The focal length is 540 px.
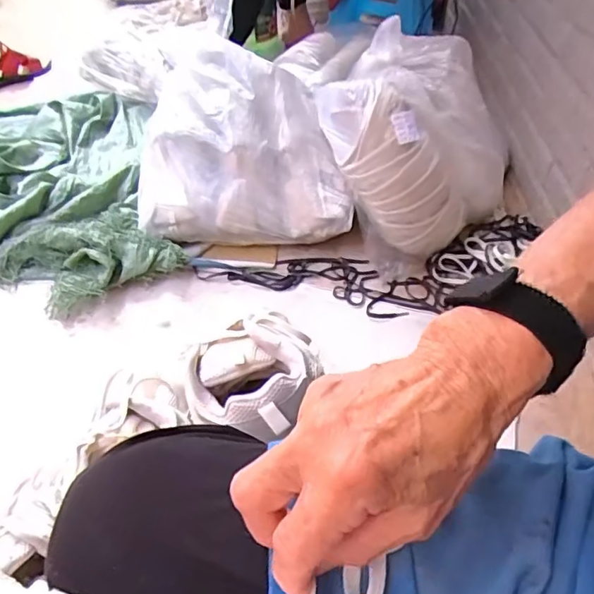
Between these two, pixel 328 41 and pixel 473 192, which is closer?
pixel 473 192

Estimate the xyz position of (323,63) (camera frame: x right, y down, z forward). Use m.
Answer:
(0.066, -0.585, 1.346)

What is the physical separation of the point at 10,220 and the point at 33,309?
189 millimetres

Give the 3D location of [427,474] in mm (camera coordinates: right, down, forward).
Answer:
(51, 69, 210)

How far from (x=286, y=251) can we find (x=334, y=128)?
0.828 ft

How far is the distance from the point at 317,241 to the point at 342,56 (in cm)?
55.6

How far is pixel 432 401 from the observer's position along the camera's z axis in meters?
0.22

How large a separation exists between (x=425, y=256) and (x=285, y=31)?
115.9 cm

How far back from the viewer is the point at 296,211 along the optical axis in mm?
1022

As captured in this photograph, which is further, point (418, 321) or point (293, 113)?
point (293, 113)

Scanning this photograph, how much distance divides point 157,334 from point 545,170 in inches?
32.78

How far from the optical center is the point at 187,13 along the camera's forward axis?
1.89 metres

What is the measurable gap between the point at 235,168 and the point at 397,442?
884mm

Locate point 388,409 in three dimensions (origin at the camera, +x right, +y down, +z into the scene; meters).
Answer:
(0.037, 0.046, 0.220)

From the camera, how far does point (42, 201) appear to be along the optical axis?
106.5 centimetres

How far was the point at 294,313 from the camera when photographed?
37.41 inches

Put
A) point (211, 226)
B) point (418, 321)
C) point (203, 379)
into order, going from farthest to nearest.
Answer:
point (211, 226), point (418, 321), point (203, 379)

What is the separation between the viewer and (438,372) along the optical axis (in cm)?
23.3

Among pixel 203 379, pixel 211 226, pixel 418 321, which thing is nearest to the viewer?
pixel 203 379

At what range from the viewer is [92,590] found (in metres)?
0.25

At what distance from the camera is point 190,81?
3.555 ft

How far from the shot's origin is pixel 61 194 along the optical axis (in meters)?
1.10

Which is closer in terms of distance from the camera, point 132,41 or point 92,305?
point 92,305
